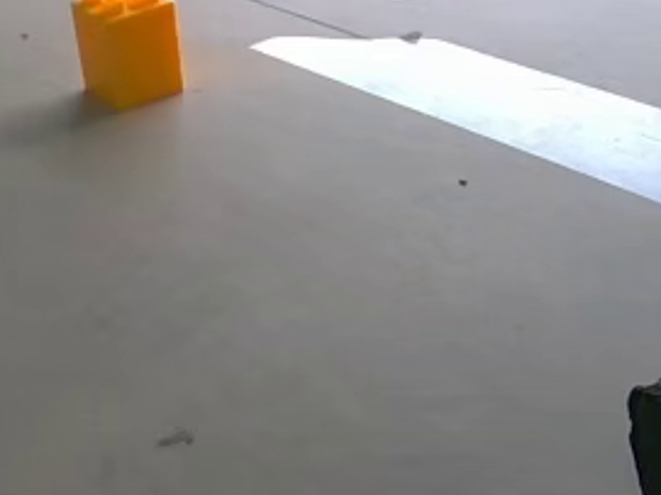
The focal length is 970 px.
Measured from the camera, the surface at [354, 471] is 22.2 centimeters away.
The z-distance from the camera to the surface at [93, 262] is 29.3 centimeters.
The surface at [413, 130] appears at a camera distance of 35.7 centimeters.
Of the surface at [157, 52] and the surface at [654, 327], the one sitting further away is the surface at [157, 52].
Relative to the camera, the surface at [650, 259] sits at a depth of 28.8 centimeters.
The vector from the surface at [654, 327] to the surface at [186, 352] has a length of 12.3 centimeters.
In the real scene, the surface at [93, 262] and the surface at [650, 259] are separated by 16.3 centimeters, point to point.
